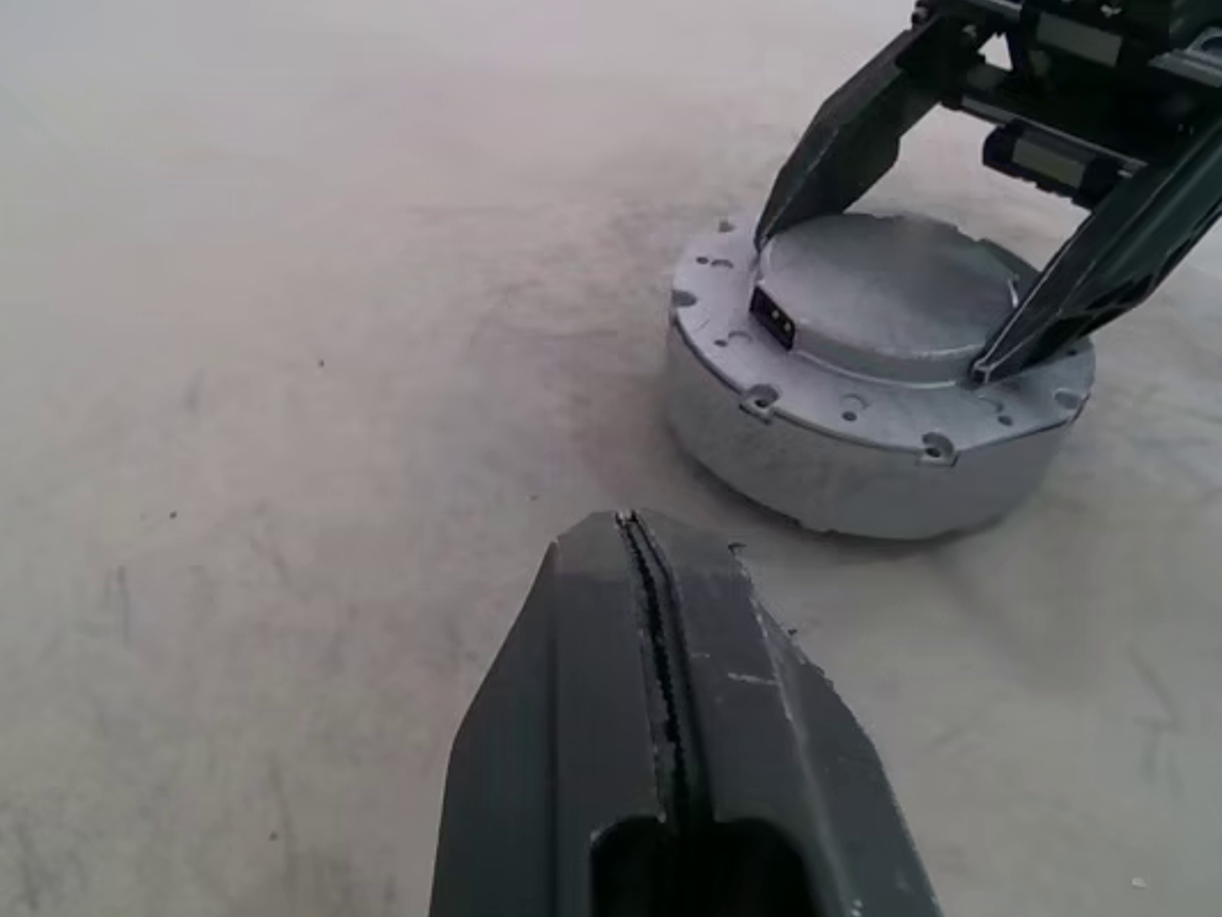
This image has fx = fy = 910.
The motor housing is at a depth of 180 millimetres.
Measured across, the motor housing comes to 87 millimetres.
